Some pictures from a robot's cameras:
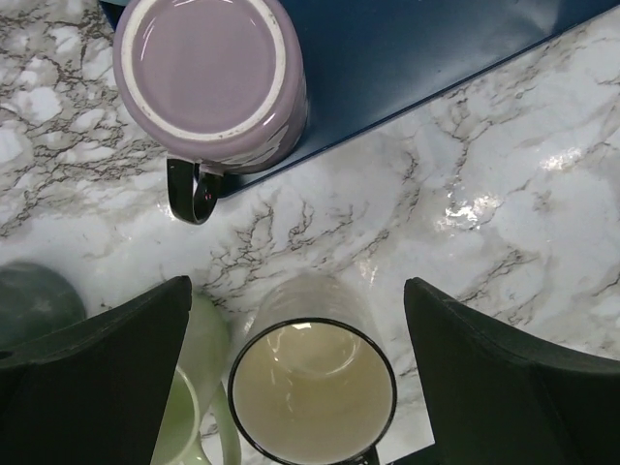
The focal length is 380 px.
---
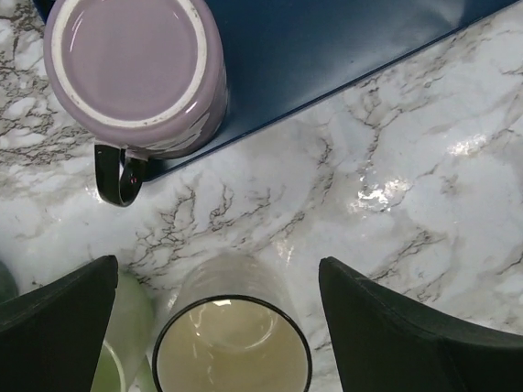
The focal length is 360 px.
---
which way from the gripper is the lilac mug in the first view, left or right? left
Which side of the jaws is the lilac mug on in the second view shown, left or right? left
